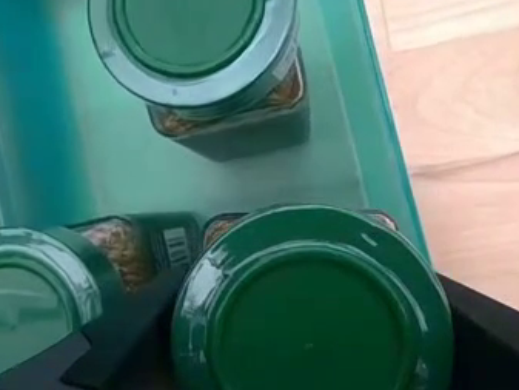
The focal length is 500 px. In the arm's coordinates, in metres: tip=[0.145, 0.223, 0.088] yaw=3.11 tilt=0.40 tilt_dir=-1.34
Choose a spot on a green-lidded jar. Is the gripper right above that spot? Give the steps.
Green-lidded jar: at (313, 324)
Where the gripper would land: (290, 293)
Gap right in the picture ~ 0.004 m
Gap up in the picture ~ 0.000 m
Picture right, in the arm's axes = (cos(yaw), sin(yaw)) = (cos(3.11), sin(3.11)) = (-1.000, 0.032)
Picture up, in the arm's axes = (-sin(yaw), cos(yaw)) = (-0.032, -1.000)
Move = gap right * picture right + gap up * picture up = 0.004 * (-1.000, 0.032) + 0.000 * (-0.032, -1.000) = (-0.004, 0.000) m
Goal = tip + move = (0.145, 0.223) + (-0.004, 0.000) = (0.141, 0.223) m
Length of the move = sqrt((-0.004)**2 + 0.000**2) = 0.004 m
Lined up (within 0.02 m)? 0.004 < 0.02, so yes
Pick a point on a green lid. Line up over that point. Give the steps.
Green lid: at (187, 2)
Where the gripper would land: (290, 293)
Gap right in the picture ~ -0.020 m
Gap up in the picture ~ 0.059 m
Picture right, in the arm's axes = (cos(yaw), sin(yaw)) = (cos(3.11), sin(3.11)) = (-1.000, 0.032)
Picture up, in the arm's axes = (-sin(yaw), cos(yaw)) = (-0.032, -1.000)
Move = gap right * picture right + gap up * picture up = -0.020 * (-1.000, 0.032) + 0.059 * (-0.032, -1.000) = (0.018, -0.060) m
Goal = tip + move = (0.145, 0.223) + (0.018, -0.060) = (0.163, 0.163) m
Length of the move = sqrt(0.018**2 + (-0.060)**2) = 0.063 m
Lined up before the move (within 0.02 m)? 0.063 >= 0.02, so no
